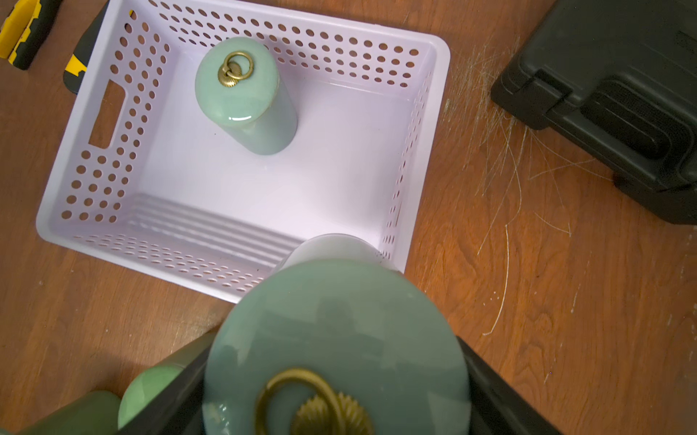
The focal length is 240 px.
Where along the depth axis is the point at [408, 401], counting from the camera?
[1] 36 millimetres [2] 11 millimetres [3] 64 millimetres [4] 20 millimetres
[3] 64 millimetres
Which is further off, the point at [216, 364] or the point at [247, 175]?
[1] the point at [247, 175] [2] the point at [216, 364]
[1] the point at [247, 175]
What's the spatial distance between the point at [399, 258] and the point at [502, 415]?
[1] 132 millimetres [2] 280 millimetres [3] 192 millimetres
[1] 132 millimetres
